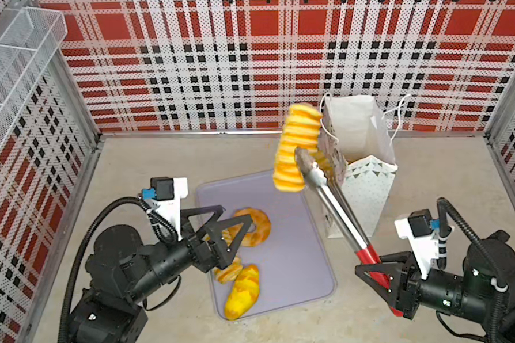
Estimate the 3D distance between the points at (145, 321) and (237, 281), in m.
0.360
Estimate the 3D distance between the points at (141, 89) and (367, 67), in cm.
61.7
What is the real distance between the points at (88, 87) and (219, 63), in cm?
37.0
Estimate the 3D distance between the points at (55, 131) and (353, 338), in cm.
88.0
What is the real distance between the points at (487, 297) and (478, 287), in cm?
1.8
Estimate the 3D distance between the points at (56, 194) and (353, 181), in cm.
76.2
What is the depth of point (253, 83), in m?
1.165
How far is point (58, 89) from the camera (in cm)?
109.3
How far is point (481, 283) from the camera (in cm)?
53.0
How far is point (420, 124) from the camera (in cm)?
125.6
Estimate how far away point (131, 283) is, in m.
0.543
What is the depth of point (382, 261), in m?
0.656
